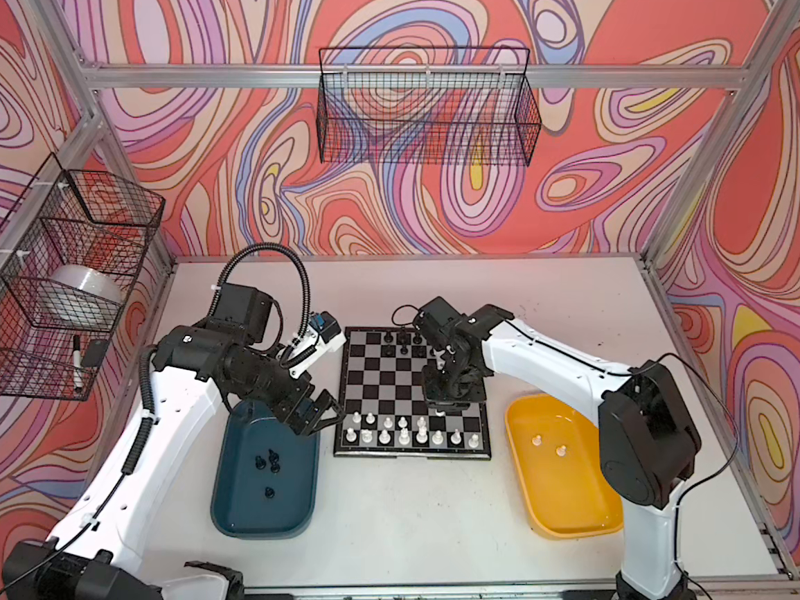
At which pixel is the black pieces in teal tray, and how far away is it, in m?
(274, 462), 0.892 m
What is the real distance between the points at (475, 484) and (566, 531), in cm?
16.9
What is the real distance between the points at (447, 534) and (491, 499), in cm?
9.8
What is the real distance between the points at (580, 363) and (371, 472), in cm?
47.7
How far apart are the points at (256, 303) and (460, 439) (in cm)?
48.3
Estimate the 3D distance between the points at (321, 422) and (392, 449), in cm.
25.5
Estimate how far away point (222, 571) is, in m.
0.653
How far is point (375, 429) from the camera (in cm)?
92.7
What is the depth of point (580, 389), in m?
0.551
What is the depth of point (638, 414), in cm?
50.5
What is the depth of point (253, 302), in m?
0.615
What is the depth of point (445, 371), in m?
0.787
